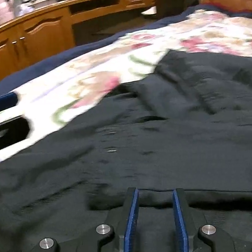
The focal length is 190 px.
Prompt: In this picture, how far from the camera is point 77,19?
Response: Approximately 116 cm.

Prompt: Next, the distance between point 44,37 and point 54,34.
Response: Approximately 8 cm.

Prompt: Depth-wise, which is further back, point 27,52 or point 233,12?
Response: Point 233,12.

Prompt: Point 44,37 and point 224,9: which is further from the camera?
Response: Point 224,9.

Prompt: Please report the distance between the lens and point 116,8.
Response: Approximately 136 cm.

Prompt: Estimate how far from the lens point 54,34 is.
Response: Approximately 108 cm.

